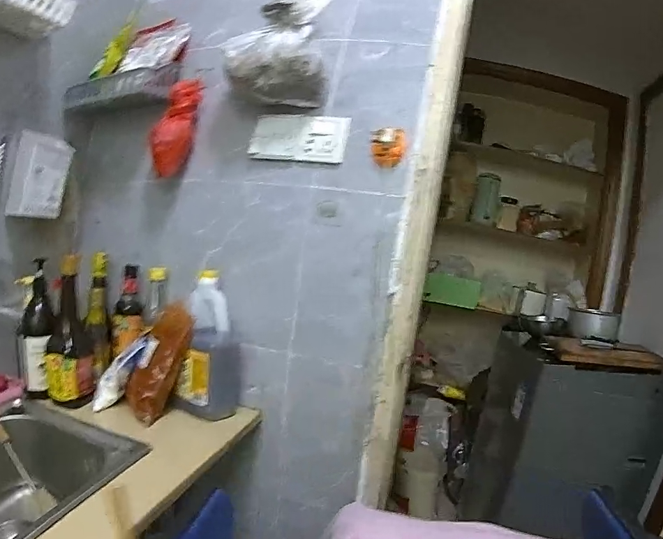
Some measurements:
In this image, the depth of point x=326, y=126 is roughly 74 centimeters.
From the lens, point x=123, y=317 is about 78 centimeters away.
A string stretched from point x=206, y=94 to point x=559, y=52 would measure 176 centimeters.
